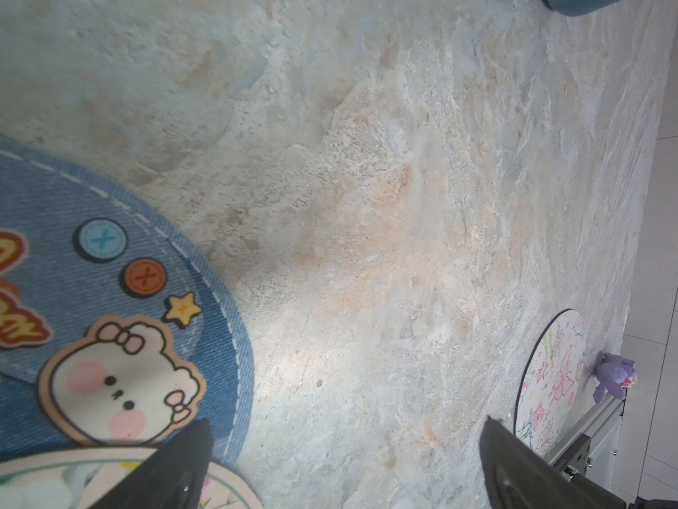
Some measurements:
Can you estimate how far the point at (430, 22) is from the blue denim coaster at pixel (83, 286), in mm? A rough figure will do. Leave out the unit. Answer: 204
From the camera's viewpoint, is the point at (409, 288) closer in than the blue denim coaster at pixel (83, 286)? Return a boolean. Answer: False
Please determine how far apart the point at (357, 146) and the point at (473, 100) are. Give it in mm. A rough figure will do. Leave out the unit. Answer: 103
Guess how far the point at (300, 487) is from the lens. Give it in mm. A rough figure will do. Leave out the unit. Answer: 158
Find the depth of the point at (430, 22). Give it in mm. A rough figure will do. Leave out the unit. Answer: 164
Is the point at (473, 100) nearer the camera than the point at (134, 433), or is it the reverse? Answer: point at (134, 433)
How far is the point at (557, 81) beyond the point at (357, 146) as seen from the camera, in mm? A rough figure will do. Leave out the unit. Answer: 96
